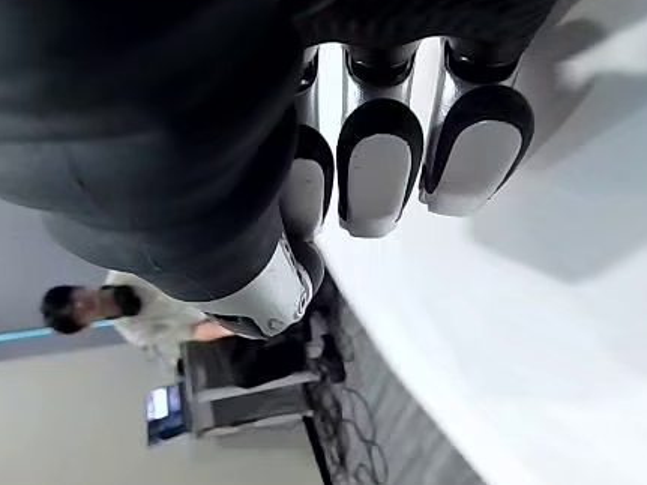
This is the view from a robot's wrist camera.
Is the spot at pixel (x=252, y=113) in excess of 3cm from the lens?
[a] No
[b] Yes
b
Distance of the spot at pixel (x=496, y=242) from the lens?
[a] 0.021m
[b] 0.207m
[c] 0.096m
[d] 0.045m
b
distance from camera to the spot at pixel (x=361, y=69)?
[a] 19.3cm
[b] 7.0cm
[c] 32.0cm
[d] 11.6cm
d
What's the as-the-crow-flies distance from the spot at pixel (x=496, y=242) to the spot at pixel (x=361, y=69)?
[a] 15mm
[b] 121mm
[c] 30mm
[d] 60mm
b
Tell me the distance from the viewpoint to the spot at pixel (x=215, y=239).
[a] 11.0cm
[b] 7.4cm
b
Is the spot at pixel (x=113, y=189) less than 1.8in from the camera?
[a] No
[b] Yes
a
